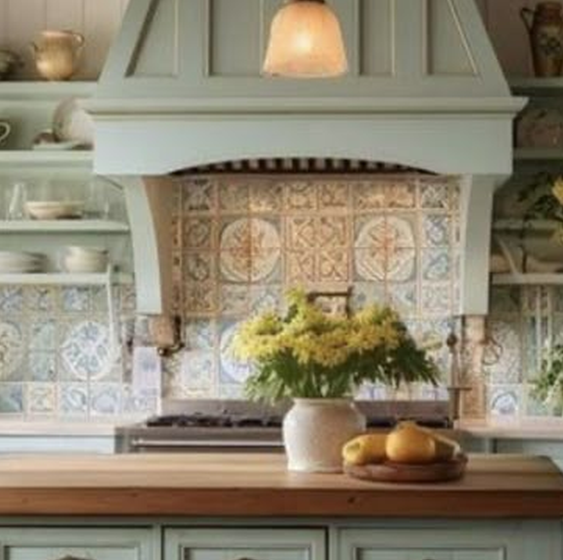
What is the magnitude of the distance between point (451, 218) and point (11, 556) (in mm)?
3241

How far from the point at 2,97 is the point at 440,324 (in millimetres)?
2041

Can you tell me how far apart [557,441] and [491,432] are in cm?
24

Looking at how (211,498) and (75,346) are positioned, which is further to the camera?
(75,346)

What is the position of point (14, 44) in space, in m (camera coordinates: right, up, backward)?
(-1.14, 1.00, -5.89)

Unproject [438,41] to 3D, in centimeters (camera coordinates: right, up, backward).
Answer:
(58, 88, -518)

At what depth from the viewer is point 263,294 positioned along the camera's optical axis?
18.9 feet

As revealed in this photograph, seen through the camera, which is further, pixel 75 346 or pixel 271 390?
pixel 75 346

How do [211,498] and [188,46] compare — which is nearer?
[211,498]

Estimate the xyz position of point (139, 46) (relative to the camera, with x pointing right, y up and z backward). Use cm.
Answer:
(-53, 87, -518)

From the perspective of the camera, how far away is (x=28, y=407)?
576 centimetres

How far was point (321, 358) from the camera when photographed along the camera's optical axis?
3.13 meters

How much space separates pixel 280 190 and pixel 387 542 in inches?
121

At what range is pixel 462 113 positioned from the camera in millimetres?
5090

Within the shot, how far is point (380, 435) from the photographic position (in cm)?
310

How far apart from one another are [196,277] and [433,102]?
4.31ft

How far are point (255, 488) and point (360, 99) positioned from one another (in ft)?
8.34

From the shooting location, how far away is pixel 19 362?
578 centimetres

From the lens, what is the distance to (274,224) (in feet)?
18.9

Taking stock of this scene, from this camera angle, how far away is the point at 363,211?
5.76 metres

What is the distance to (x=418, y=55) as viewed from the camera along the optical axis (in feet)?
16.9
